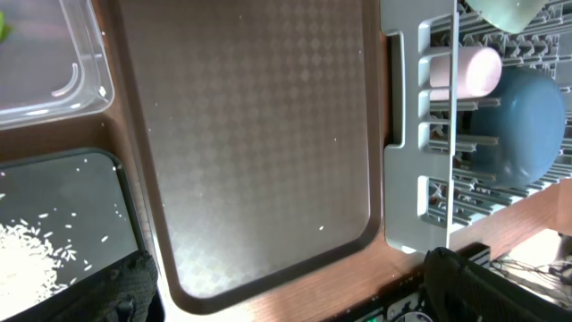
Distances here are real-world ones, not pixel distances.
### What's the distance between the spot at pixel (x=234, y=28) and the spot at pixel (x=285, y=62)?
6.6 cm.

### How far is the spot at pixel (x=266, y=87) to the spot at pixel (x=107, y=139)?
16.6 cm.

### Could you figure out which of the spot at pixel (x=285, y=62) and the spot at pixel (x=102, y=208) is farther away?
The spot at pixel (x=285, y=62).

